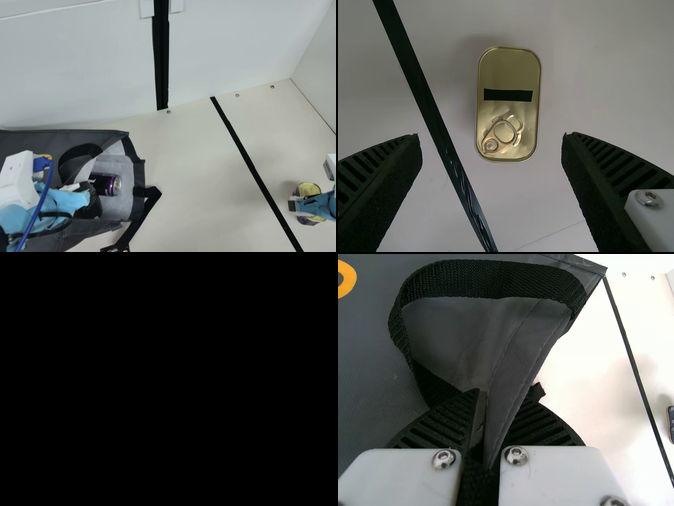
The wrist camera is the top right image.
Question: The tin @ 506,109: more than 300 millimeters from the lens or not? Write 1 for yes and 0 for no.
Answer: 0

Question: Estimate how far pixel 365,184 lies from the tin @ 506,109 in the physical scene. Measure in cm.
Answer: About 12.8 centimeters apart.

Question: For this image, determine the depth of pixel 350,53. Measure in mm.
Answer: 206 millimeters from the camera.

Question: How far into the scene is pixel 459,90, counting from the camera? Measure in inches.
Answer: It's 8.7 inches away.

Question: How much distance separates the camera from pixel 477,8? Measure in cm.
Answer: I'd estimate 21.7 centimeters.

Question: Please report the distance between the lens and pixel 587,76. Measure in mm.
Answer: That's 238 millimeters.

